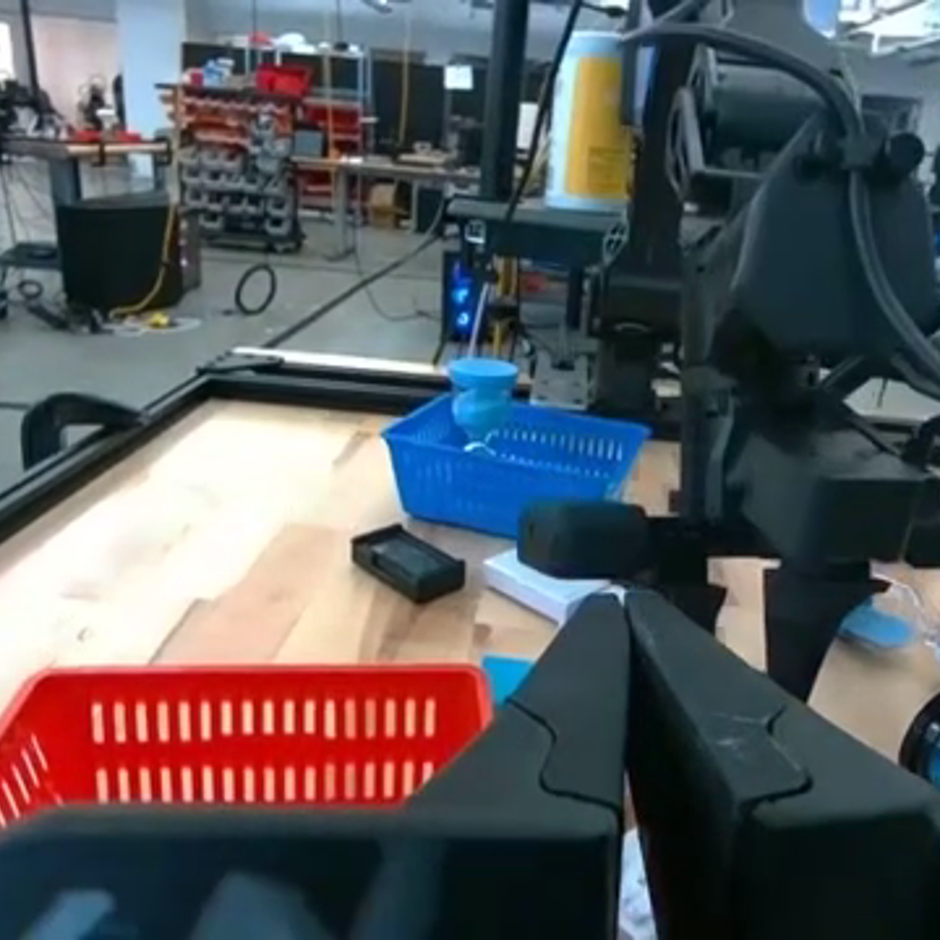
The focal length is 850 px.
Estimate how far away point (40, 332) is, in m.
3.90
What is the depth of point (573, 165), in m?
1.07
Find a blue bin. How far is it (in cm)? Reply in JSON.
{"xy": [447, 484], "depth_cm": 52.9}
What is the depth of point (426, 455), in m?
0.52
